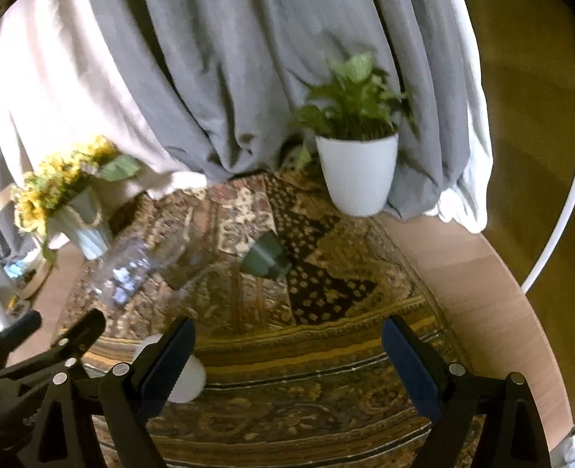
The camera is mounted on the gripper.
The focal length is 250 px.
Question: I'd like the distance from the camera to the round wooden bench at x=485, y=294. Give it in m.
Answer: 0.262

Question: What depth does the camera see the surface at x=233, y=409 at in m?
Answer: 0.209

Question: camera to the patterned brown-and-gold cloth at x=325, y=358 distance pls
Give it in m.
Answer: 0.246

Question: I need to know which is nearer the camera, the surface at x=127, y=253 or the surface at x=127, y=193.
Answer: surface at x=127, y=253

